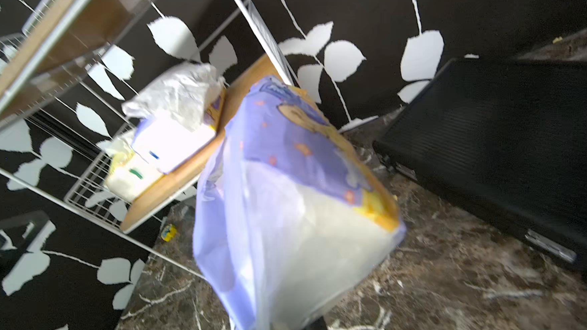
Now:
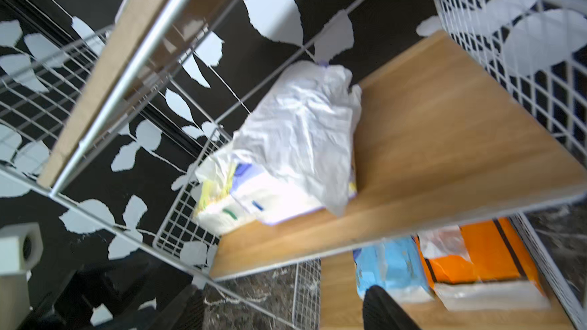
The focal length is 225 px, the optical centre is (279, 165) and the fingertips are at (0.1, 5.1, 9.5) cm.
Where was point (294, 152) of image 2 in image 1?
[167, 102]
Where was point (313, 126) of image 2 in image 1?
[181, 91]
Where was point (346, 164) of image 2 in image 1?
[200, 108]
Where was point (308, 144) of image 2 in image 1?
[176, 99]
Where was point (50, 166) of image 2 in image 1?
out of view
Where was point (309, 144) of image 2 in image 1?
[177, 99]
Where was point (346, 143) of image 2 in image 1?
[201, 99]
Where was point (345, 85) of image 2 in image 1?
[211, 75]
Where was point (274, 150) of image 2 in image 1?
[154, 103]
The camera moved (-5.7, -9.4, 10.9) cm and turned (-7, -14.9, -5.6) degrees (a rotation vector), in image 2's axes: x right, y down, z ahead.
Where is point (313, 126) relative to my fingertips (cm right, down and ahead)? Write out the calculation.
Same point in image 1: (181, 91)
Lens distortion: small, but non-square pixels can throw off triangulation
Depth ≈ 15.6 cm
Right of the camera ≈ 2.3 cm
Down from the camera ≈ -2.5 cm
From the fingertips = (right, down, depth) − fingertips = (2.3, -2.5, 15.6) − (0.1, 5.1, 9.5) = (2.2, -7.6, 6.1) cm
Between the fingers? no
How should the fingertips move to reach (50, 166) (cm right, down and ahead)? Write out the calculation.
Same point in image 1: out of view, so can't triangulate
Depth ≈ 15.5 cm
Right of the camera = (x − centre x) × depth ÷ focal length = (50 − 279) × 15.5 ÷ 225 = -15.8 cm
Down from the camera = (y − centre y) × depth ÷ focal length = (166 − 165) × 15.5 ÷ 225 = 0.1 cm
From the fingertips = (right, down, depth) − fingertips = (-15.8, 0.1, 15.5) − (0.1, 5.1, 9.5) = (-15.9, -5.0, 6.0) cm
Between the fingers? no
